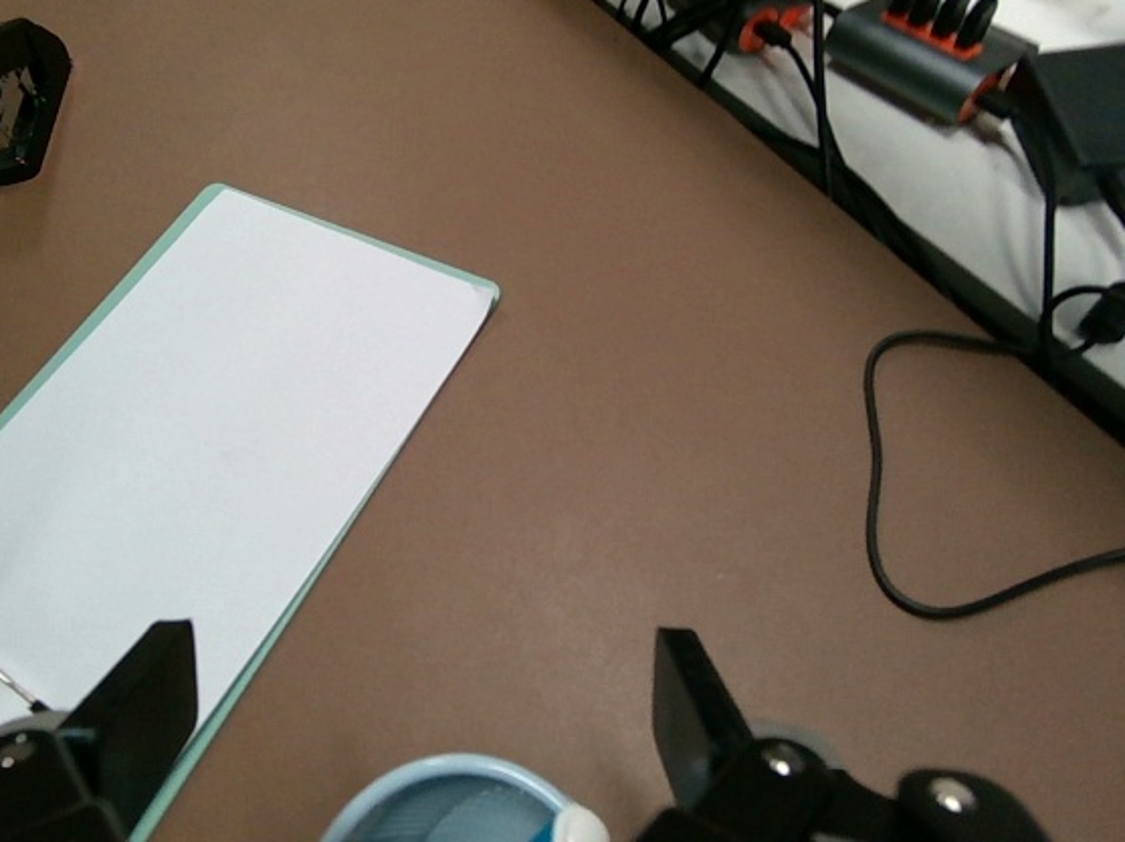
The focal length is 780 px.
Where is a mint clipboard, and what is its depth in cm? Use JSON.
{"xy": [192, 453], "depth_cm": 39.9}
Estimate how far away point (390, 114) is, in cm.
51.4
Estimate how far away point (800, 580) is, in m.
0.317
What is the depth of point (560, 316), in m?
0.407
